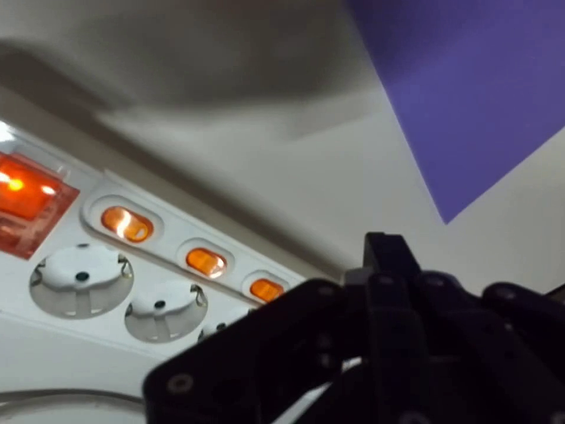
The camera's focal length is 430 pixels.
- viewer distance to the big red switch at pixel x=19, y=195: 6.6 inches
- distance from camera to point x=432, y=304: 4.5 inches
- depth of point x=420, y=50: 9.5 inches
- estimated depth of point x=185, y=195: 8.8 inches
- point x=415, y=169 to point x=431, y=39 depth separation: 1.8 inches
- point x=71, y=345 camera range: 9.6 inches
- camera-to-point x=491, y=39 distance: 10.2 inches
